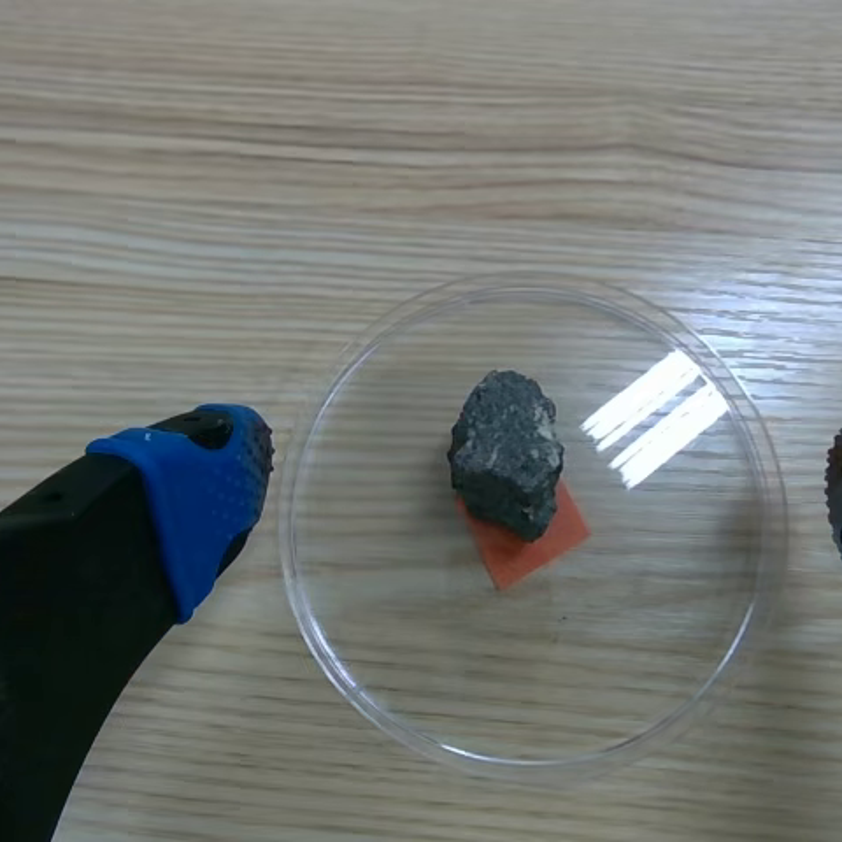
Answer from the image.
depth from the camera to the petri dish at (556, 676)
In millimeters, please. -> Approximately 130 millimeters.
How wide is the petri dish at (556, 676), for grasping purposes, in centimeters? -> 9.9 centimeters, roughly.
